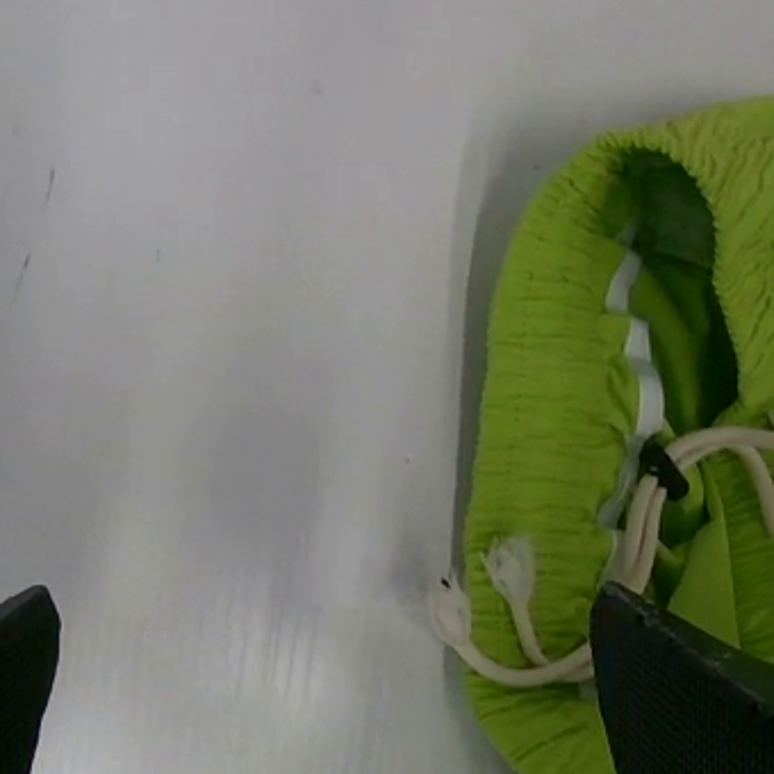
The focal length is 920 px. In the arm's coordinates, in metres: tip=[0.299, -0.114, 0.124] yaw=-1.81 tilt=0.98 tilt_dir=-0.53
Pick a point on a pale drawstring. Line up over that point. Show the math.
Pale drawstring: at (508, 561)
Where the gripper would land: (162, 575)
Error right in the image ~ 0.103 m
Error up in the image ~ 0.001 m
Image right, in the arm's axes = (cos(yaw), sin(yaw)) = (cos(-1.81), sin(-1.81)) = (-0.237, -0.972)
Image up, in the arm's axes = (-sin(yaw), cos(yaw)) = (0.972, -0.237)
Move = error right * image right + error up * image up = 0.103 * (-0.237, -0.972) + 0.001 * (0.972, -0.237) = (-0.023, -0.100) m
Target = tip + move = (0.299, -0.114) + (-0.023, -0.100) = (0.276, -0.214) m
Length of the move = sqrt((-0.023)**2 + (-0.100)**2) = 0.103 m
Lined up before the move (within 0.02 m)? 0.103 >= 0.02, so no
